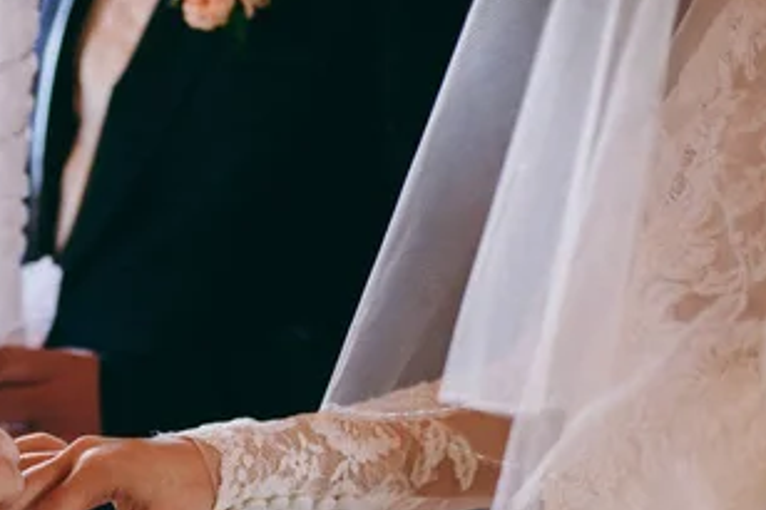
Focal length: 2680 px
How far apart are the lace sleeve near x=359, y=461 and the spot at x=302, y=133 in real space, point to point?
0.25 m
Checking: how far is the spot at x=145, y=70 from the spot at x=339, y=488?
0.35 m
How far away does the spot at x=471, y=391 sit from the point where this was shot?
1.76 m
how far away is the lace sleeve near x=359, y=461 from the camera in this shot
1.75 m
distance from camera to the spot at x=302, y=133?
1.86 m
